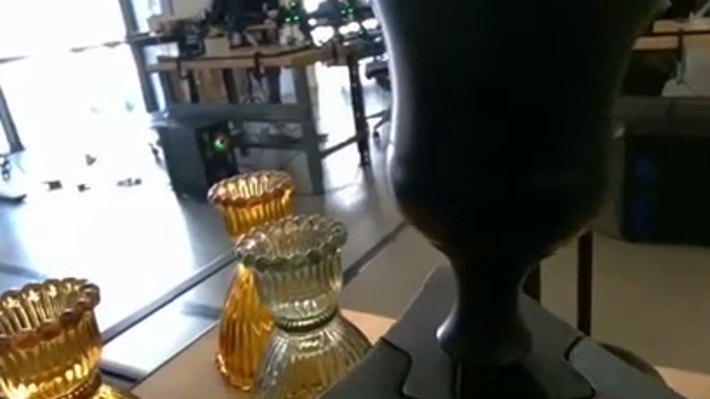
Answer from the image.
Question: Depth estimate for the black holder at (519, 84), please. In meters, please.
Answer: 0.07 metres.

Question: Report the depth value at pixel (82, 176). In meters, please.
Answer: 4.46 metres.

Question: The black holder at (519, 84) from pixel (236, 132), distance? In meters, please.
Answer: 3.78 metres.

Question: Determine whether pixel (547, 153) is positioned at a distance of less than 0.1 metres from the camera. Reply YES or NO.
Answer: YES.

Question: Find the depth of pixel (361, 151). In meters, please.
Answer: 3.99 metres.

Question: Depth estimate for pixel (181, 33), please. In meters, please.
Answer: 3.85 metres.

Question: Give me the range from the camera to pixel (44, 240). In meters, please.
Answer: 3.44 metres.

